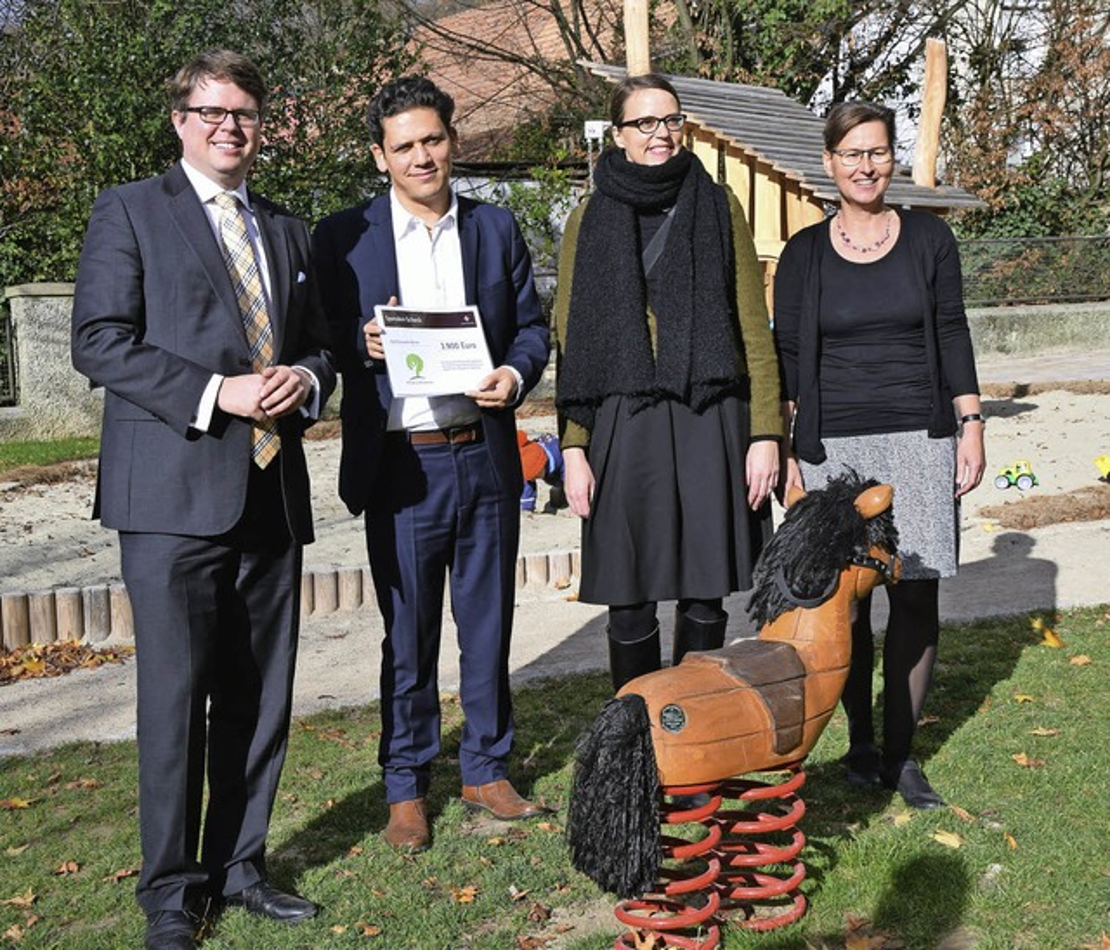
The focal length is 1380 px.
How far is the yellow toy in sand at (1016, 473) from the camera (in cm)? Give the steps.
Edge pixels: (994, 480), (1037, 480)
True size ≈ 32.6 cm
Size in pixels = 1037 - 994 = 43 px
Depth = focal length × true size / size in pixels = 1380 × 32.6 / 43 = 1046.2 cm
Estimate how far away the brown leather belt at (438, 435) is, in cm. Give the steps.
Edge pixels: (400, 436), (482, 427)
True size ≈ 26.8 cm
Size in pixels = √((482 - 400)² + (436 - 427)²) = 82 px
Depth = focal length × true size / size in pixels = 1380 × 26.8 / 82 = 451.0 cm
